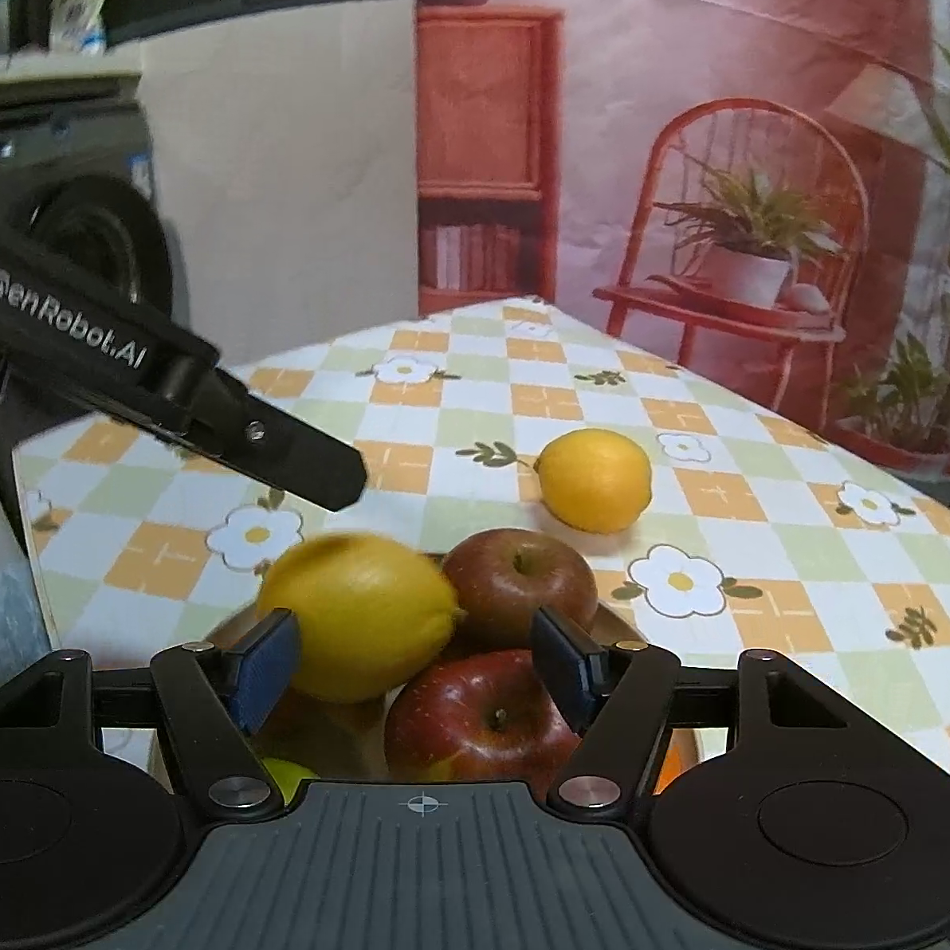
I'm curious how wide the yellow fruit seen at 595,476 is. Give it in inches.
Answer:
Approximately 2.4 in
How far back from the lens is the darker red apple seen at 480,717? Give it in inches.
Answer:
Approximately 6.0 in
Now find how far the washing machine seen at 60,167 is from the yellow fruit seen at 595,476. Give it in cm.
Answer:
Approximately 103.8 cm
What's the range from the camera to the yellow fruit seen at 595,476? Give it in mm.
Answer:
Approximately 300 mm
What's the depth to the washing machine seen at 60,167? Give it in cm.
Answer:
Approximately 80.7 cm
